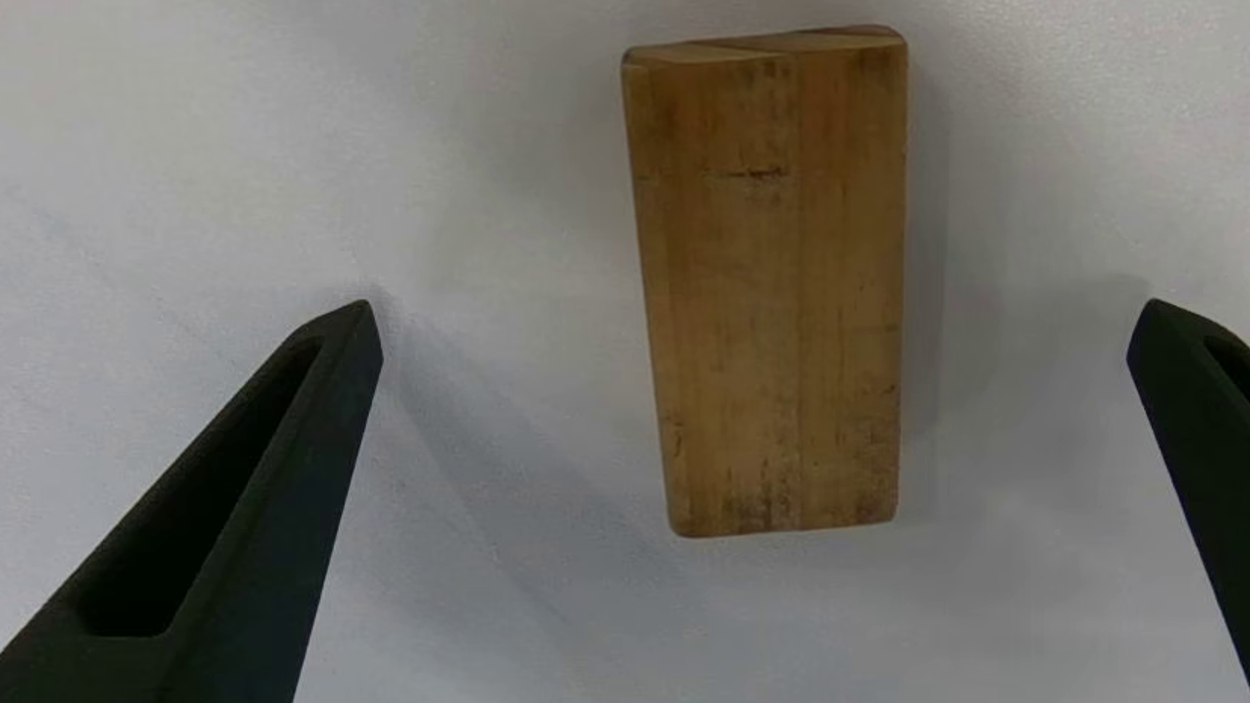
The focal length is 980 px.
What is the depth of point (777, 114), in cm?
10.9
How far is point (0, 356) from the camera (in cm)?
14.3
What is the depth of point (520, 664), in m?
0.174
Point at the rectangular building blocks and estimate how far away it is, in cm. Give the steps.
Position in the image: (768, 281)
Edges: (644, 294), (903, 272)
Span in pixels = √((903 - 644)² + (294 - 272)²) = 260 px
True span ≈ 3.1 cm
Distance = focal length × true span / span in pixels = 980 × 3.1 / 260 = 11.7 cm
